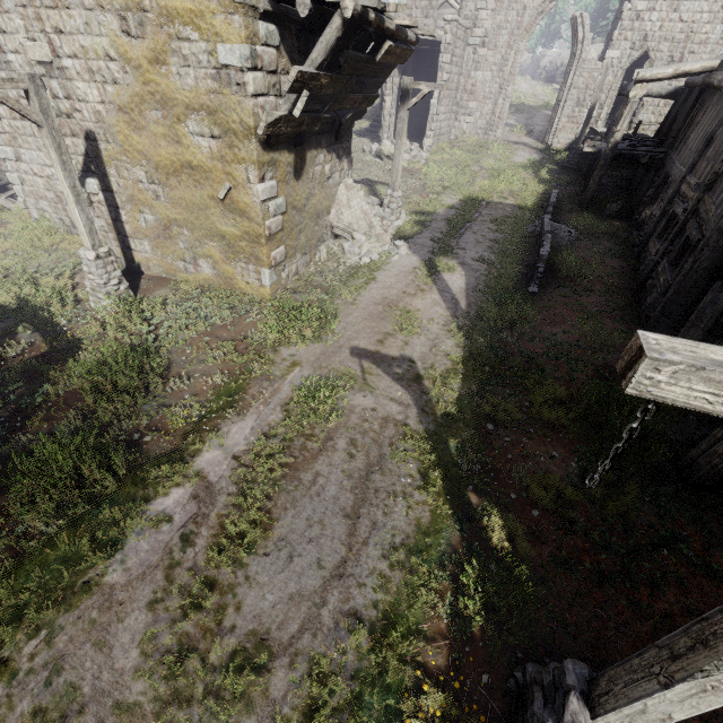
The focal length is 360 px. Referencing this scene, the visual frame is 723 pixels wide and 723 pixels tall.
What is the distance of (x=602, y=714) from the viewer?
2.97 metres

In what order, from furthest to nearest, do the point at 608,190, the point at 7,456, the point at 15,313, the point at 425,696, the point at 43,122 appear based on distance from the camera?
the point at 608,190, the point at 15,313, the point at 43,122, the point at 7,456, the point at 425,696

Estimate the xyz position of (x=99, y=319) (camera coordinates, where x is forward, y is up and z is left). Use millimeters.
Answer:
(10039, 1176, 7263)

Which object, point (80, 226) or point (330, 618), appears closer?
point (330, 618)

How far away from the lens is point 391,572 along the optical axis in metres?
4.98

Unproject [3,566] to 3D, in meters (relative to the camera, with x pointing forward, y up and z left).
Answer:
(5.12, -2.91, 5.07)

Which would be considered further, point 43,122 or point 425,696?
point 43,122

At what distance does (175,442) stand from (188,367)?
6.94 feet

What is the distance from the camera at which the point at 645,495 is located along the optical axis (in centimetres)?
617

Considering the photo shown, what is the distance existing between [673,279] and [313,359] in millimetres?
9450

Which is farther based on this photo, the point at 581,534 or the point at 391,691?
the point at 581,534

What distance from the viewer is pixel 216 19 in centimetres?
691

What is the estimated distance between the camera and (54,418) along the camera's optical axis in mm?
7281

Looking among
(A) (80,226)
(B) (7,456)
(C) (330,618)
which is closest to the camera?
(C) (330,618)

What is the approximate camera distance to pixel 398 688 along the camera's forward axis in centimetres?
414

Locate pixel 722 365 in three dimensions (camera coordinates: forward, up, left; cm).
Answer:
(129, -1, -129)

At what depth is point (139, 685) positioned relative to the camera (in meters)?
3.97

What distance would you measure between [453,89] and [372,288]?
21672 mm

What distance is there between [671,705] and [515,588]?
7.53 feet

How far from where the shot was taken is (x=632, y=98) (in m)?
14.3

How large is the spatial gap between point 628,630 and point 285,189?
429 inches

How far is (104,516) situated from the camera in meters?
5.43

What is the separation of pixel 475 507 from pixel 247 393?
15.8 ft
